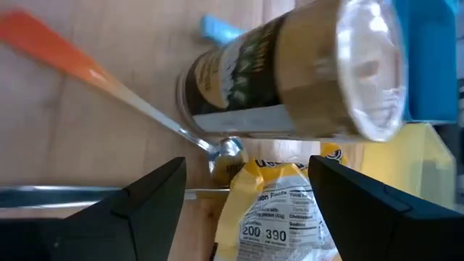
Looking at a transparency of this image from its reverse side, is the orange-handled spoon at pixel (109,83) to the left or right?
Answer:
right
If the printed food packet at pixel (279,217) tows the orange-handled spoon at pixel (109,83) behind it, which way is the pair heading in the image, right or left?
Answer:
right
